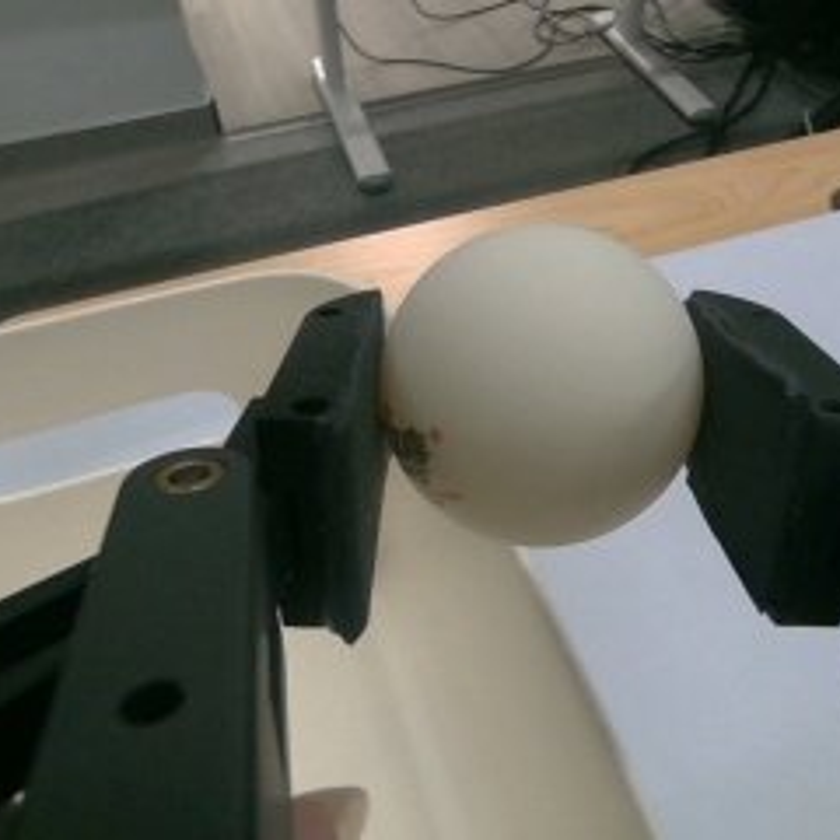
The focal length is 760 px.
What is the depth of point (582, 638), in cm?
29.5
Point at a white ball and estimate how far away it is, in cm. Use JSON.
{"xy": [540, 348], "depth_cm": 9.9}
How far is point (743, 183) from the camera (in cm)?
52.5
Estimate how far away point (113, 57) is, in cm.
154.4
